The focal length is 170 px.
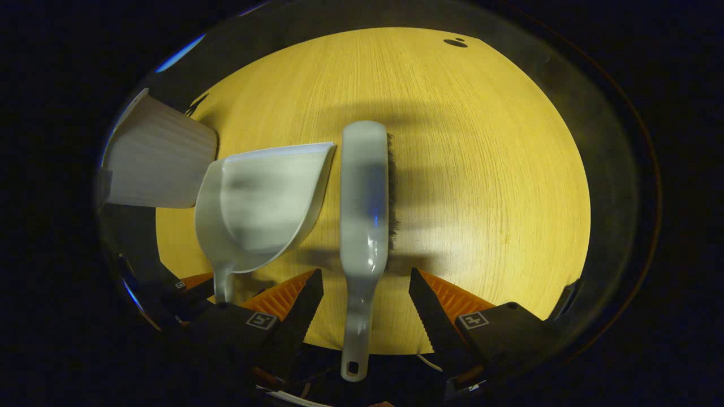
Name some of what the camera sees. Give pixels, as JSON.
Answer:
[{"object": "bin", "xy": [158, 164]}, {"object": "dustpan", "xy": [266, 198]}, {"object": "broom", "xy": [365, 198]}]

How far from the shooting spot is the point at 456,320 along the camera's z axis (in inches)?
2.44
